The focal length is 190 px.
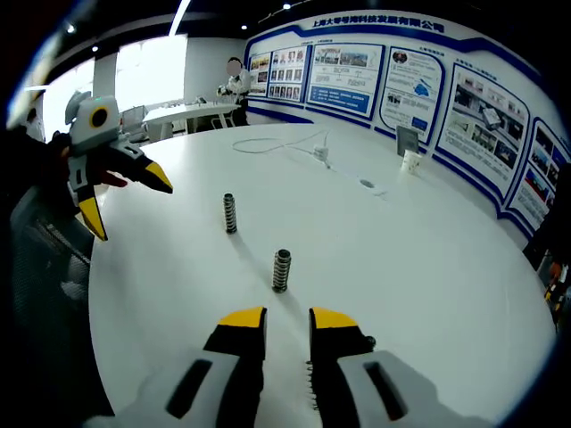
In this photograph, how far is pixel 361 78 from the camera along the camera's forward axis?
1670 millimetres

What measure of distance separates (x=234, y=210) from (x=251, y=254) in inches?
2.38

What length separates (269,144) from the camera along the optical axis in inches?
23.46

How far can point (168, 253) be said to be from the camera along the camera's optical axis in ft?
0.68

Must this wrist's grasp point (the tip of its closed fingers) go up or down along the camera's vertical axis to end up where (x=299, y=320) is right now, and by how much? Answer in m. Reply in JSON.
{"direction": "down", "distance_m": 0.038}

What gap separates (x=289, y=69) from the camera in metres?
2.45

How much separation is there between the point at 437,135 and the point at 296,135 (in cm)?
163.7

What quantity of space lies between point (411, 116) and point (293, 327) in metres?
2.19

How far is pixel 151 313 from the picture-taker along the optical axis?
5.57 inches

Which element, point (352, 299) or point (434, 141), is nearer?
point (352, 299)

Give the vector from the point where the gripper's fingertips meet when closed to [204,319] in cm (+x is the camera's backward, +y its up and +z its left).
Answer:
(-2.8, -3.6, 8.6)

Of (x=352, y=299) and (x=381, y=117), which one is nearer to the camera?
(x=352, y=299)

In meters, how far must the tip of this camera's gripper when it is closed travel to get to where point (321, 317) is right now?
0.04

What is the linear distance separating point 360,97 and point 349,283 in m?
2.41

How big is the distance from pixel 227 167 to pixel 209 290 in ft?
1.06

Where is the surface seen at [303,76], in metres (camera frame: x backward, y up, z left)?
(-2.313, 2.274, -0.242)

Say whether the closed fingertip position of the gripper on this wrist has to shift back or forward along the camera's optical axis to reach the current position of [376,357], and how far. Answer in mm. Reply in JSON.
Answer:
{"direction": "back", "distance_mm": 77}

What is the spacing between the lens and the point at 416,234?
0.992 feet

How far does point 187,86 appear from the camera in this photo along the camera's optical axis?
299.9cm

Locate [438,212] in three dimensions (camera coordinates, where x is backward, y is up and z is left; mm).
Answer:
(-396, 22, -413)

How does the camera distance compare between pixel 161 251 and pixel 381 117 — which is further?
pixel 381 117

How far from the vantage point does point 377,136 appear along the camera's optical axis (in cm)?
189.9

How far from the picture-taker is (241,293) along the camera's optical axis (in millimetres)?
185

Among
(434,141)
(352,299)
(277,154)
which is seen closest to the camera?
(352,299)

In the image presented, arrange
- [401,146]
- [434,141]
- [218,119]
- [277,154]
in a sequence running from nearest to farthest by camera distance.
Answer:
1. [277,154]
2. [401,146]
3. [434,141]
4. [218,119]

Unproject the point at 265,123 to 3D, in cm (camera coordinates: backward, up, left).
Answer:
(-354.8, 203.6, 48.0)

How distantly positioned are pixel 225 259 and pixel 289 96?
10.948 ft
